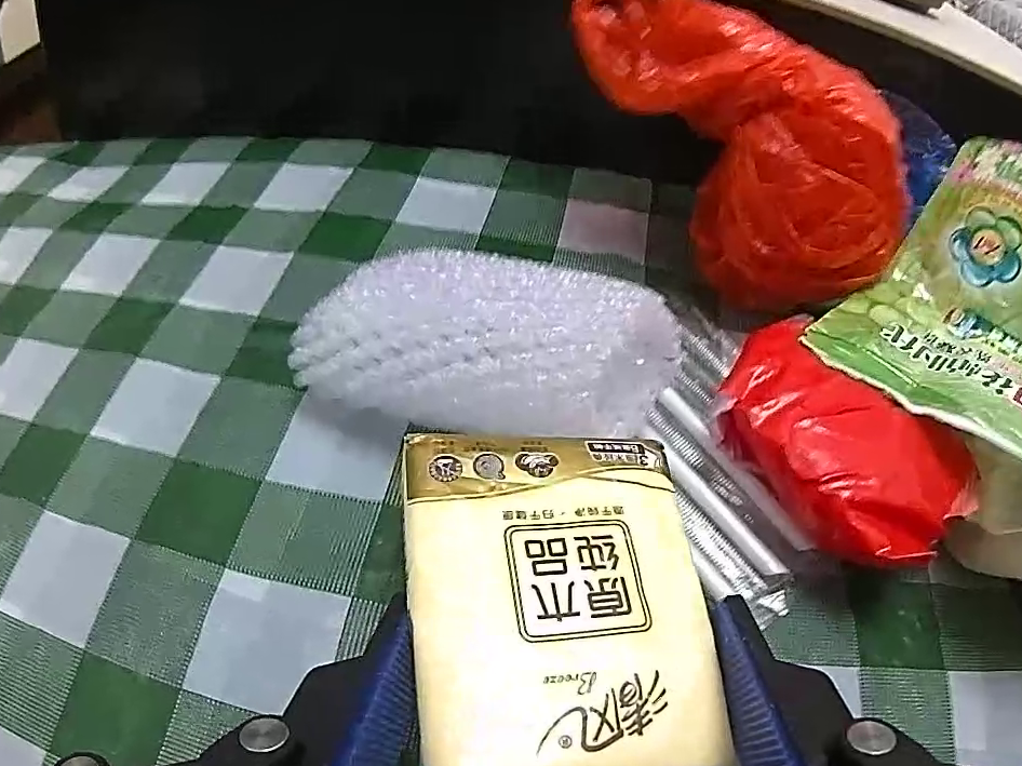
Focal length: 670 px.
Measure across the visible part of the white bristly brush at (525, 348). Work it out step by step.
Actual size ≈ 9.7 cm
Endpoints: (299, 323), (679, 365)
Size in the image = √((679 - 299)² + (365 - 323)²) = 382 px
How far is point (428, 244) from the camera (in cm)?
22.0
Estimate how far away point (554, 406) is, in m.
0.137
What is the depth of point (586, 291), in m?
0.146
